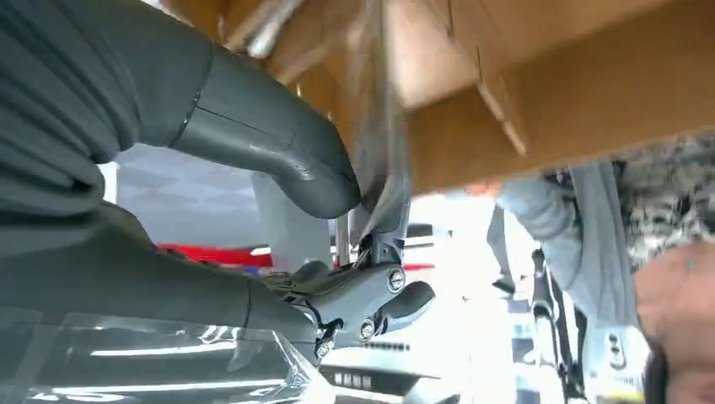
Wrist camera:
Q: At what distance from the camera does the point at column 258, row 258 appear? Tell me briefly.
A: Depth: 115.2 centimeters.
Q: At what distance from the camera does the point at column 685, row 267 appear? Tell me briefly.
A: Depth: 67.6 centimeters.
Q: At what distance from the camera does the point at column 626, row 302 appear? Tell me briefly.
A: Depth: 71.7 centimeters.
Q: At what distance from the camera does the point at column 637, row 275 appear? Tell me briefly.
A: Depth: 72.1 centimeters.
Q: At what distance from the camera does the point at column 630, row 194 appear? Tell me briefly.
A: Depth: 75.8 centimeters.
